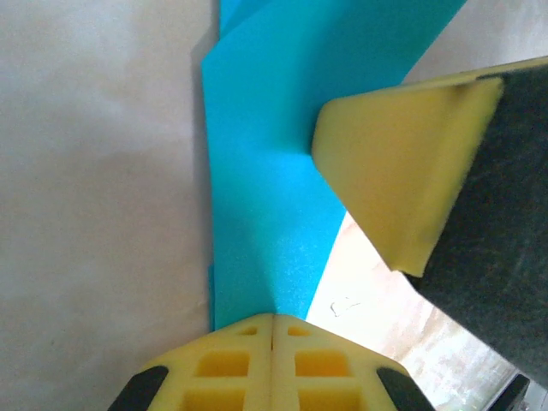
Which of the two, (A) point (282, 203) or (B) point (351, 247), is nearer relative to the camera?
(A) point (282, 203)

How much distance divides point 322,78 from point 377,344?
0.360 ft

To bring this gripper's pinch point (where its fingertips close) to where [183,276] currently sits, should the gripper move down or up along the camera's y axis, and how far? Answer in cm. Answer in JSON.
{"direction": "up", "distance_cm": 2.0}

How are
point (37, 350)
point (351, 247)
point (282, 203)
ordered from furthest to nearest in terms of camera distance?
point (351, 247), point (282, 203), point (37, 350)

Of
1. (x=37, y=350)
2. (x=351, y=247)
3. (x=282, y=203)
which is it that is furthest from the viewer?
(x=351, y=247)

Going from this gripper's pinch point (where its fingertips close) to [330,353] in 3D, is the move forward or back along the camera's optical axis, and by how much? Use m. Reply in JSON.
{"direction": "back", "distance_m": 0.022}

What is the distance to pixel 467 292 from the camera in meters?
0.05

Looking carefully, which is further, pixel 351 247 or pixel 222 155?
pixel 351 247

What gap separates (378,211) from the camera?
6.1 cm

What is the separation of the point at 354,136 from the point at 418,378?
0.550 ft

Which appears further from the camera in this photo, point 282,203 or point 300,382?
point 282,203

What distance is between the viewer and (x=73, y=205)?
0.184 ft

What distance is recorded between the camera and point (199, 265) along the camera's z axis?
0.245 feet

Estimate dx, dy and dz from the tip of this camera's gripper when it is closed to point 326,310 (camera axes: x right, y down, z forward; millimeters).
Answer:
(18, -1, 15)

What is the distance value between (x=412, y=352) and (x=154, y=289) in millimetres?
142

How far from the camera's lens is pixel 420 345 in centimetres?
16.7

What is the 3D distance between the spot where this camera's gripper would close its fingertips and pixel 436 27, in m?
0.10

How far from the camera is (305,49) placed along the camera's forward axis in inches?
2.83

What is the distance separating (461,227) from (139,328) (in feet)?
0.21

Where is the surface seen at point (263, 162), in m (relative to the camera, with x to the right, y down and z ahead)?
(-0.001, -0.010, 0.075)

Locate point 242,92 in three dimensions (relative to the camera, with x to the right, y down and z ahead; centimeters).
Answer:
(-0.5, -2.3, 6.6)

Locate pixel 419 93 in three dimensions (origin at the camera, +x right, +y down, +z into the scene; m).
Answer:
(0.023, -0.017, 0.051)

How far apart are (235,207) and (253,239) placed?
0.033 ft

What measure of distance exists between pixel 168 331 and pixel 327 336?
3.6cm

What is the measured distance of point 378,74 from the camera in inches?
3.43

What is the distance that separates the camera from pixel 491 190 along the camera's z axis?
0.05 metres

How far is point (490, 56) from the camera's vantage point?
12.0cm
